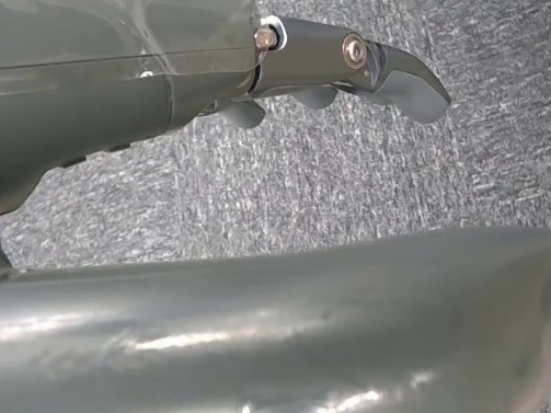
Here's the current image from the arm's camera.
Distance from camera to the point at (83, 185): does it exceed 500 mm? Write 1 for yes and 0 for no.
1
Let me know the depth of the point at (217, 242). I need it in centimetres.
Close to 66.3 cm.
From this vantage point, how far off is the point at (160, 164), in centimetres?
Roughly 72.7 cm from the viewpoint.
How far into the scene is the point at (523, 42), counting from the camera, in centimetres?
It's 54.0 cm away.
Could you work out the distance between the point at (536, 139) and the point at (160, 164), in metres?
About 0.509 m, straight-line.
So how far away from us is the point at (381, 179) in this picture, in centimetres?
It's about 58.2 cm away.
